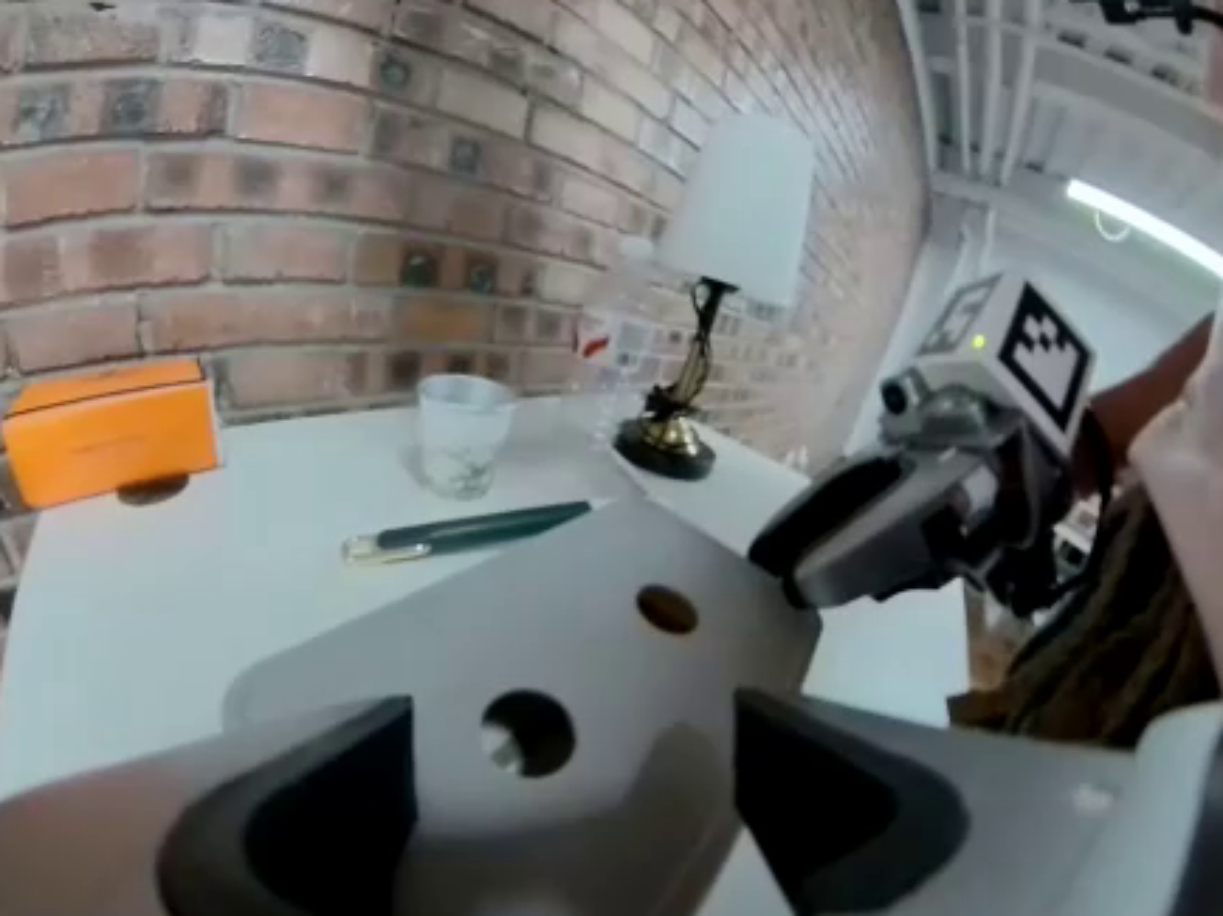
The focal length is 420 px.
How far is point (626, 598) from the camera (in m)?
0.14
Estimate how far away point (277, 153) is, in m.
0.26
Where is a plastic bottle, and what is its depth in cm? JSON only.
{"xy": [615, 319], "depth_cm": 37.1}
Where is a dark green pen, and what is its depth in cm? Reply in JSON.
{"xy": [404, 545], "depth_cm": 25.6}
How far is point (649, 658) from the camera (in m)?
0.12
